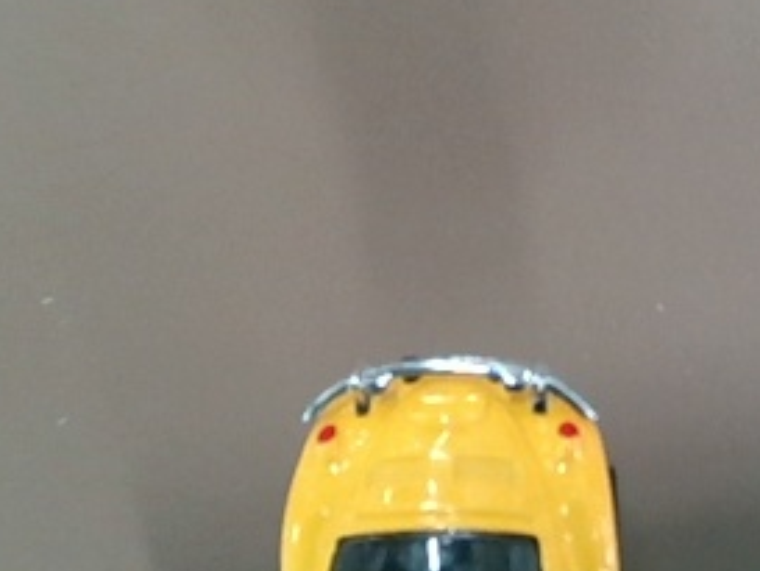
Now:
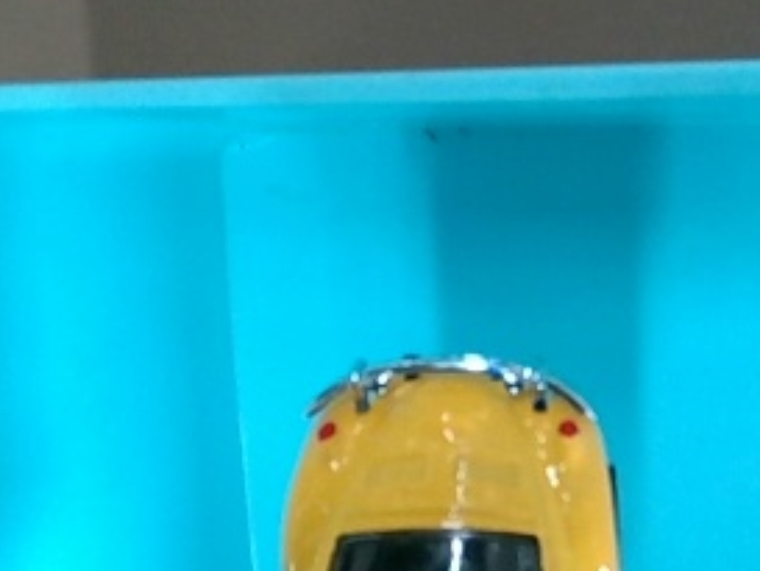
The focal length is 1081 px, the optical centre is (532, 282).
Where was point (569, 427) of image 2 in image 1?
moved
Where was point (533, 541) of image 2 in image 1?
moved
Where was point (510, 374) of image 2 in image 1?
moved
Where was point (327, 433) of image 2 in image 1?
moved
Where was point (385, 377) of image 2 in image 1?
moved
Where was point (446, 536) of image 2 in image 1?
moved
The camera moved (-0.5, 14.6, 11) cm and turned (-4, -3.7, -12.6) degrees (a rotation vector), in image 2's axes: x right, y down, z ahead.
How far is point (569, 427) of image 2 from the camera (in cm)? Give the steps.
Same point in image 1: it moved, so can't triangulate
Estimated depth: about 15.1 cm
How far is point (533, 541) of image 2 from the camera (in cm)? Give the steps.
Same point in image 1: it moved, so can't triangulate
Estimated depth: about 13.7 cm
